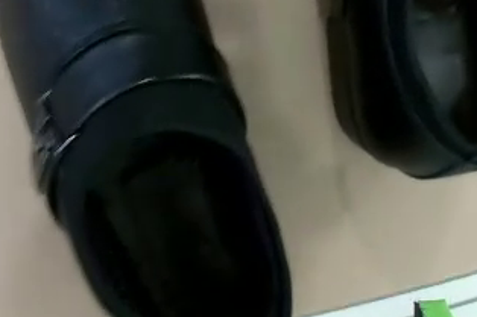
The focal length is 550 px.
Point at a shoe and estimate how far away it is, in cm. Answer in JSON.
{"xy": [148, 178], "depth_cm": 18.4}
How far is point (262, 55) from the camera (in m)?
0.262
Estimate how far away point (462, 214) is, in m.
0.310
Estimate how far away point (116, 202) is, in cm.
18.3
